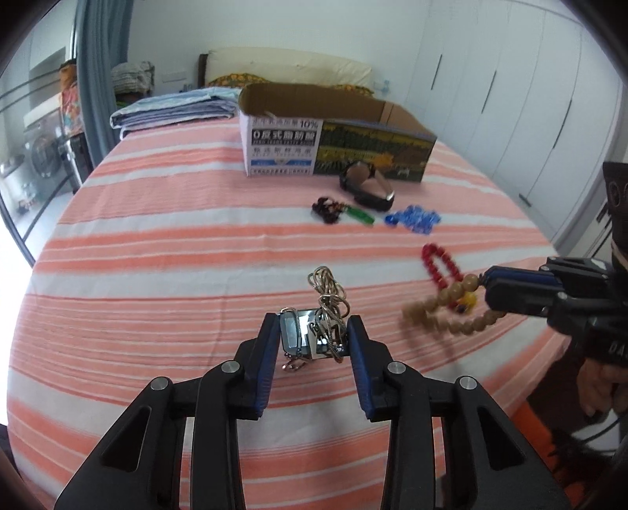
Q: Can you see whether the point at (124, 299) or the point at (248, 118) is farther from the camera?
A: point at (248, 118)
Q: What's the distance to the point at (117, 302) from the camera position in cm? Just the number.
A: 14.3
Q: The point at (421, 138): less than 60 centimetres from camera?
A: yes
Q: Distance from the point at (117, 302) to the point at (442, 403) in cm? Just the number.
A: 21.2
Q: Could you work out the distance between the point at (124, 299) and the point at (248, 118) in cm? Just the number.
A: 21.8
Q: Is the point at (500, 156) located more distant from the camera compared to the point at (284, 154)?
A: yes
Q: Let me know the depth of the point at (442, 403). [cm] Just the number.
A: 6.2
